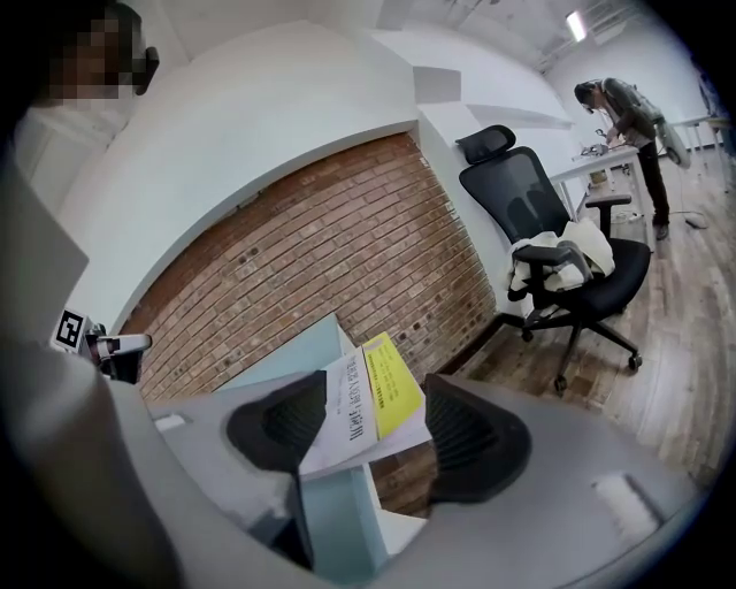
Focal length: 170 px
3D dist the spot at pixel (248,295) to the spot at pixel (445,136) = 122 cm
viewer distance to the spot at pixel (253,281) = 69 cm
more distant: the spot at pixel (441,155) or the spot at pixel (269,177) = the spot at pixel (441,155)
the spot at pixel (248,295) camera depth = 69 cm
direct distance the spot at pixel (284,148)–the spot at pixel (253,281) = 58 cm
